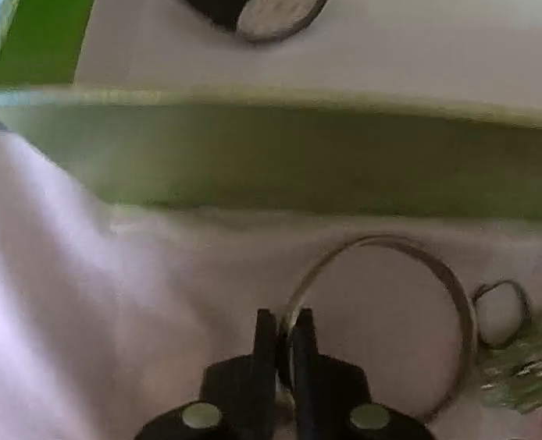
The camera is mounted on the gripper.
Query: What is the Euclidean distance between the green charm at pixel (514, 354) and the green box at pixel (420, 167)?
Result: Looks like 75 millimetres.
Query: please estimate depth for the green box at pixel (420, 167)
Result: The green box at pixel (420, 167) sits about 98 millimetres away.
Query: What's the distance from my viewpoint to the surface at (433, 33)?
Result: 157 millimetres.
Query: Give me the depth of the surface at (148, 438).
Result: Looks like 72 millimetres.
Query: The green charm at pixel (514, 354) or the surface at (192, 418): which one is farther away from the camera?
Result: The green charm at pixel (514, 354), it's more distant.
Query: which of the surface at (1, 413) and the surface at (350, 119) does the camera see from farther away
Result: That would be the surface at (1, 413).
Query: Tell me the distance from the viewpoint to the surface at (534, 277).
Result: Roughly 137 millimetres from the viewpoint.
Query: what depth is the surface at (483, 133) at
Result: 79 millimetres, roughly.
